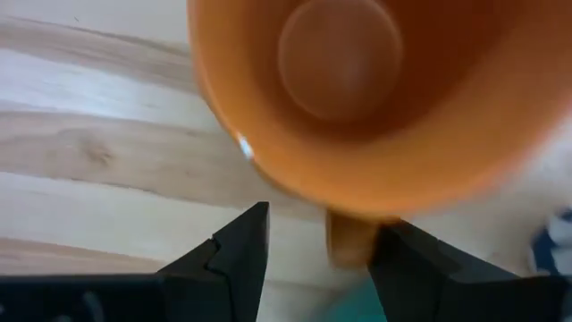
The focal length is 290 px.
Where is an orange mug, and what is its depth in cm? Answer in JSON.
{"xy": [375, 98], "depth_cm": 15.0}
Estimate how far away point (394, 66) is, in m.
0.146
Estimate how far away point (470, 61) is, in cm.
9.4
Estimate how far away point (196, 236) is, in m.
0.181
